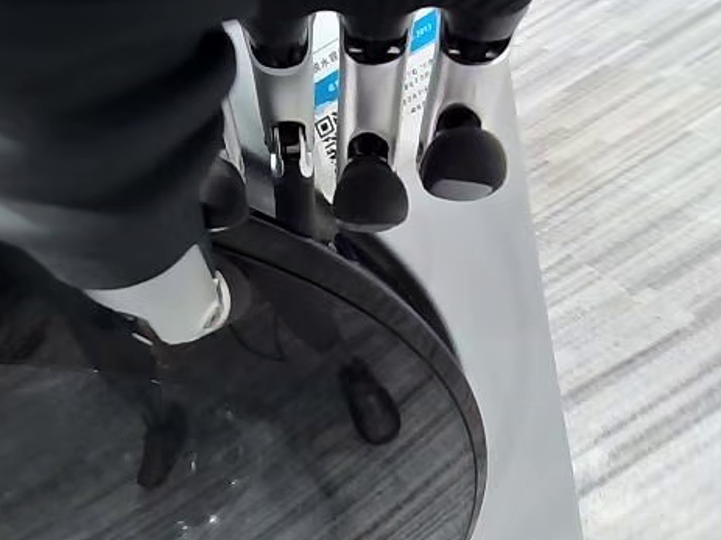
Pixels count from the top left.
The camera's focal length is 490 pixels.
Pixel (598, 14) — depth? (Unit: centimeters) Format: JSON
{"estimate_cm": 109.0}
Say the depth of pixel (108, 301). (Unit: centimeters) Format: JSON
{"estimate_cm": 8.1}
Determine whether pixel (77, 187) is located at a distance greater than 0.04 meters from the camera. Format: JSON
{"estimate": true}
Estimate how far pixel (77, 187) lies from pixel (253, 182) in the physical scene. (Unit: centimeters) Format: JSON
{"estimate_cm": 6.8}
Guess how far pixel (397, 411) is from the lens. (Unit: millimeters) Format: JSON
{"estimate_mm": 178}
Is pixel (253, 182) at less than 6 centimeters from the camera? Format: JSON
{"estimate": false}
